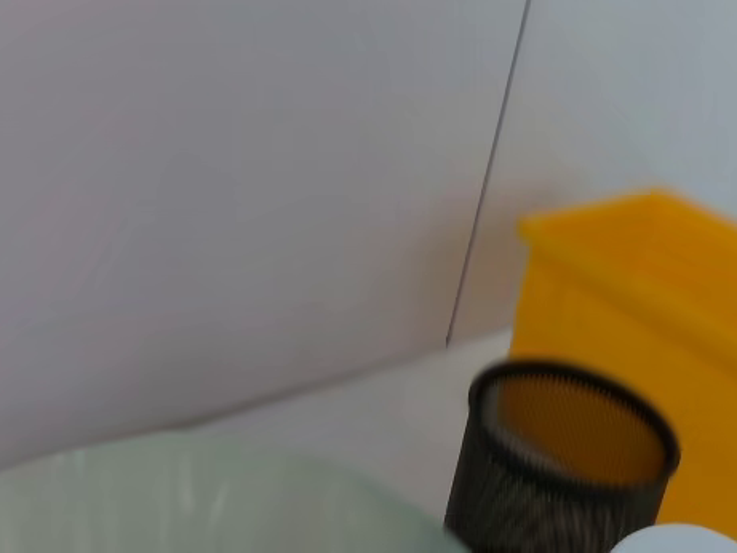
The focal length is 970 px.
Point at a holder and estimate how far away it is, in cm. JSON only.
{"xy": [566, 456], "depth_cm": 41.7}
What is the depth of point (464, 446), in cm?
37.5
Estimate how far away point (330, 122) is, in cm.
48.0
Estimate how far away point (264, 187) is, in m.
0.468
